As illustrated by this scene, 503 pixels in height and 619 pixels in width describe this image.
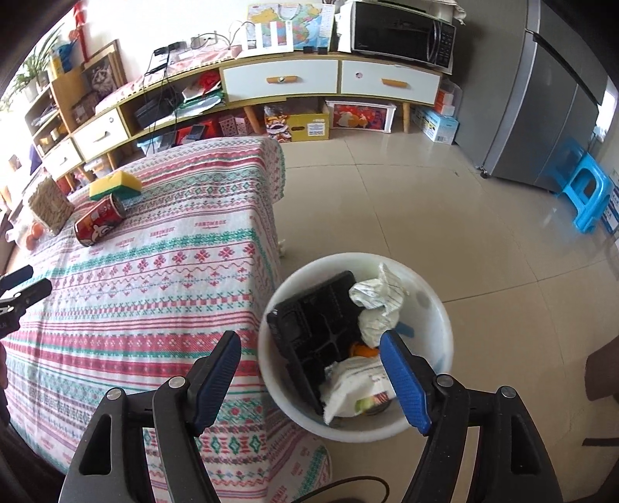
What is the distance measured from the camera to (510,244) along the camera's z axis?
0.65 metres

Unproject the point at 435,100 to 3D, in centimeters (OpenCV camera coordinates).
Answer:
(60.1, -83.3, 81.6)

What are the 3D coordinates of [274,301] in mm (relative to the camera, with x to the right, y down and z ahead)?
(-36, 28, 228)

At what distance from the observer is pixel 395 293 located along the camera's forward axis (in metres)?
0.21

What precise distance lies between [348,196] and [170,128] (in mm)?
916

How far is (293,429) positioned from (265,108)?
3.718 feet

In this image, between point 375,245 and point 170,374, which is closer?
point 170,374

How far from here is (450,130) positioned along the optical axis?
927 mm

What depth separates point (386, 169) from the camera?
83.8cm

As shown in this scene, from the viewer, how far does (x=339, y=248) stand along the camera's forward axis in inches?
25.17

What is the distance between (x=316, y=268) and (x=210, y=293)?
112 millimetres

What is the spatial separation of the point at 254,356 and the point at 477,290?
643 mm

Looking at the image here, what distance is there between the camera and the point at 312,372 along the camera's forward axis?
208 millimetres

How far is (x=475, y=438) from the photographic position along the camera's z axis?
0.36 meters

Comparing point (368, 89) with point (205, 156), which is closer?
point (205, 156)

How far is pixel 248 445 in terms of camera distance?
153 millimetres

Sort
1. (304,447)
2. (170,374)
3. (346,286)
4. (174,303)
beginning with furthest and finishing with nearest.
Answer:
(304,447), (346,286), (174,303), (170,374)
